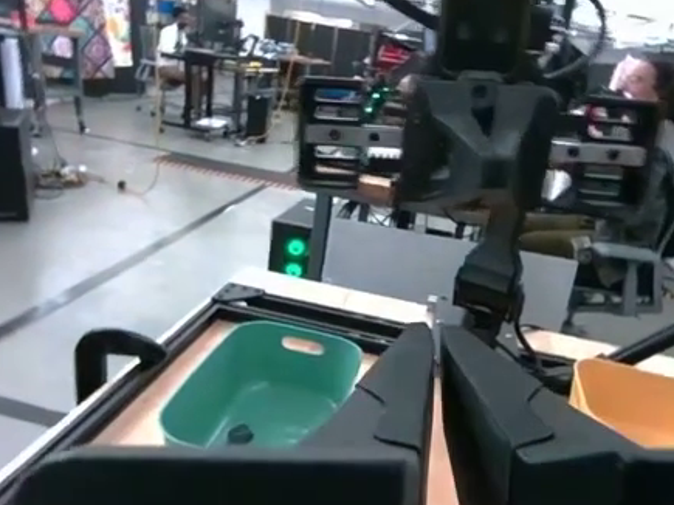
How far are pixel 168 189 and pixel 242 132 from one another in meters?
1.989

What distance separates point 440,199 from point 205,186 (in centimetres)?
437.9

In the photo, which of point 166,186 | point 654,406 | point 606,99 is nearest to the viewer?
point 606,99

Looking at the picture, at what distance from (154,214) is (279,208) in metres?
0.944

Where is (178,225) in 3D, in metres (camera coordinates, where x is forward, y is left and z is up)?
(3.546, 1.056, 0.183)

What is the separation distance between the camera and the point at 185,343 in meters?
0.651

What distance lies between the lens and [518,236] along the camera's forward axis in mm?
607

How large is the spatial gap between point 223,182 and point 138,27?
2.535 meters

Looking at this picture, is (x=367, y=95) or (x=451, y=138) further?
(x=367, y=95)

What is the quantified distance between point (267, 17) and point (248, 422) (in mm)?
5727

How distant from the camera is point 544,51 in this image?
0.894 ft

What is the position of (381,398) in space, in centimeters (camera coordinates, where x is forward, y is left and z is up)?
(6.9, -0.6, -2.0)

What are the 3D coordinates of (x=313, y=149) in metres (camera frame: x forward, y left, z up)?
(0.278, 0.012, 0.056)

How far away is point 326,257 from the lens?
1.754 m

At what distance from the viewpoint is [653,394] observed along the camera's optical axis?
1.845ft

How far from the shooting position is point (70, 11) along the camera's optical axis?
5.490 metres

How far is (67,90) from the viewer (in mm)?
5795

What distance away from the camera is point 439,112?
0.764ft

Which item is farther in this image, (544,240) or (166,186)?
(166,186)

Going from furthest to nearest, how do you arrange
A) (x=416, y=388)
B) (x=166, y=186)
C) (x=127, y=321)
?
(x=166, y=186) → (x=127, y=321) → (x=416, y=388)

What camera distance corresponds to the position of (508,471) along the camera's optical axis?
0.059m

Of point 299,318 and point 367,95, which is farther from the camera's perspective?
point 299,318

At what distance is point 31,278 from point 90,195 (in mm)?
1362
